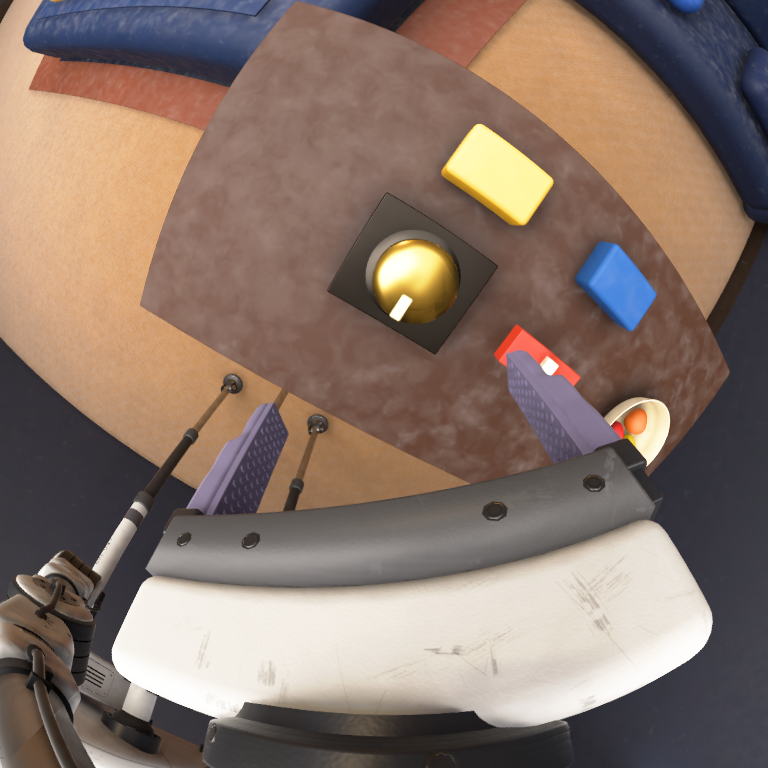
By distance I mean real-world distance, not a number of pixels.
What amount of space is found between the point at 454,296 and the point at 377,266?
8.7 cm

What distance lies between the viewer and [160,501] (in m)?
1.50

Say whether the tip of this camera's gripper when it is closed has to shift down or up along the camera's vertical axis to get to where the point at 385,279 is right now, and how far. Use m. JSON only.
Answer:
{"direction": "up", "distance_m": 0.112}

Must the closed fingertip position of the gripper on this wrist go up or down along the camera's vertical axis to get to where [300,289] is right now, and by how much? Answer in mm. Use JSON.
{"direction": "up", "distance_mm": 136}

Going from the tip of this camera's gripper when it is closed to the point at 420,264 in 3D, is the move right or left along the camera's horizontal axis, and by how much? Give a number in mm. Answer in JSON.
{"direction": "right", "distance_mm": 34}

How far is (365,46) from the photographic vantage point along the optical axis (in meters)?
0.27

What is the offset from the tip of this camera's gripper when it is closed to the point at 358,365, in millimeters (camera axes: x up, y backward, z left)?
(33, -330, 40)

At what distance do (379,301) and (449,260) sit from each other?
0.09 metres

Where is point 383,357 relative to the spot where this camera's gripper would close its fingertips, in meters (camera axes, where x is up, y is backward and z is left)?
(0.044, -0.324, 0.004)

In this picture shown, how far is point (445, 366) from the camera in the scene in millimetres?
481

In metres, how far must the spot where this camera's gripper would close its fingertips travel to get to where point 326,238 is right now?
0.33

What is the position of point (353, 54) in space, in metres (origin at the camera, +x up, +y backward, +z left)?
(0.435, -0.278, 0.040)

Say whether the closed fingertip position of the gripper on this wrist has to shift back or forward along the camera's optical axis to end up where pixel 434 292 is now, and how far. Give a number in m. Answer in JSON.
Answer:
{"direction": "forward", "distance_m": 0.177}

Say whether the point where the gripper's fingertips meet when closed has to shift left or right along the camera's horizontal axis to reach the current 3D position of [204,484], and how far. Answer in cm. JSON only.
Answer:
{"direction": "left", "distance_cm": 6.8}

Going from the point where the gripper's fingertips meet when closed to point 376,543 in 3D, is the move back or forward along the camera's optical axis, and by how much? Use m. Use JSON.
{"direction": "back", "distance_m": 0.097}

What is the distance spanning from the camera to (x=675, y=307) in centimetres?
41.5

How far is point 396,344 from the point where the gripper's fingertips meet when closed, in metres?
0.32

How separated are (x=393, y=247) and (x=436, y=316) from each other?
0.285 ft

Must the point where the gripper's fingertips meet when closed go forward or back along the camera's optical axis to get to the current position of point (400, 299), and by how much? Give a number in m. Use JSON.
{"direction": "forward", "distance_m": 0.179}

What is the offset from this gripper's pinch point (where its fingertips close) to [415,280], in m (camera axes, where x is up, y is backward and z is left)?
(0.111, -0.172, -0.029)
